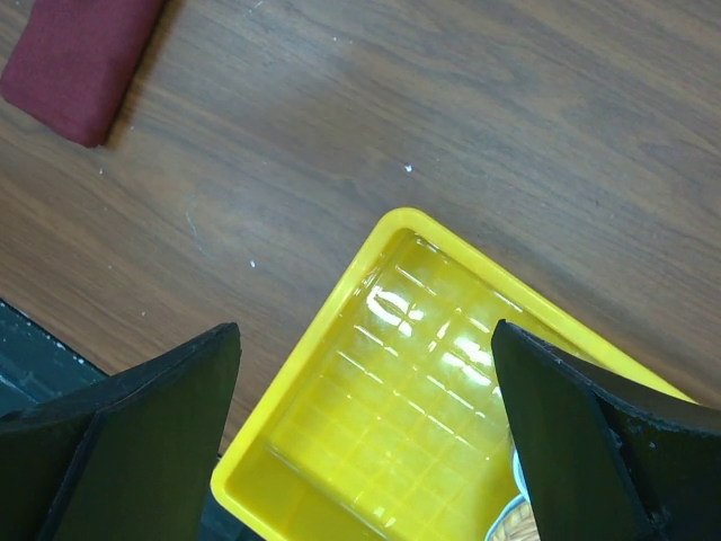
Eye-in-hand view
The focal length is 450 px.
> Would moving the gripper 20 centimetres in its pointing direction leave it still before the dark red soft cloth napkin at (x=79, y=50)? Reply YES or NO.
YES
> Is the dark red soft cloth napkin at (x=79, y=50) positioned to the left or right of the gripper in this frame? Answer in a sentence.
With respect to the fingers, the dark red soft cloth napkin at (x=79, y=50) is located on the left.
